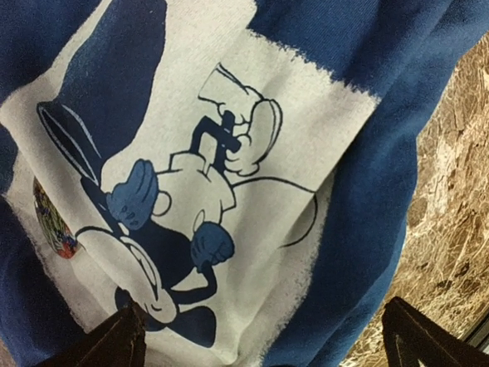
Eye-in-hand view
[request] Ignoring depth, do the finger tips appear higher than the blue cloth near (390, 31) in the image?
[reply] No.
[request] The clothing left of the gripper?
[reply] Yes.
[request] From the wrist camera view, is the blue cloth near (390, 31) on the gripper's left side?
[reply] No.
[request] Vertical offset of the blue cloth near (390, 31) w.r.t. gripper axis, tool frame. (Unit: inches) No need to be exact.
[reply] It's 4 in up.
